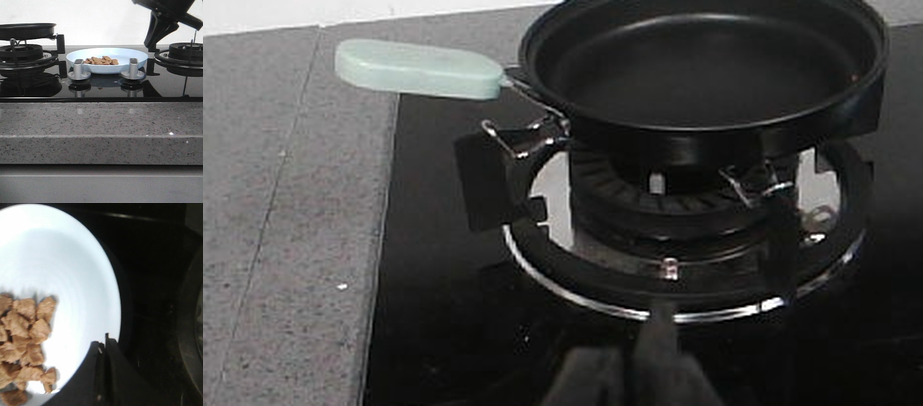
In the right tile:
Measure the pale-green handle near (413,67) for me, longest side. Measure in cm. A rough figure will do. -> Measured along its longest side, the pale-green handle near (413,67) is about 6cm.
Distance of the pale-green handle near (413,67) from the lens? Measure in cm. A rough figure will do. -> The pale-green handle near (413,67) sits 37cm from the camera.
